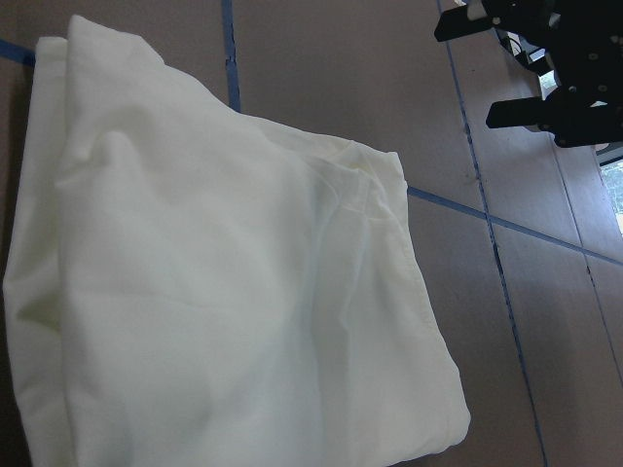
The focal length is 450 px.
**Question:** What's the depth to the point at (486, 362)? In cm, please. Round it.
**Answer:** 47cm.

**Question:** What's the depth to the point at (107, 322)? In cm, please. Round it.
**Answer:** 19cm.

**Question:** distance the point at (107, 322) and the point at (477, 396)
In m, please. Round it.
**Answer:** 0.37m.

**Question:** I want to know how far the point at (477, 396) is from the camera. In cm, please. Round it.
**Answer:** 44cm.

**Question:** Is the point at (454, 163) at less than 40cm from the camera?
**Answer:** No.

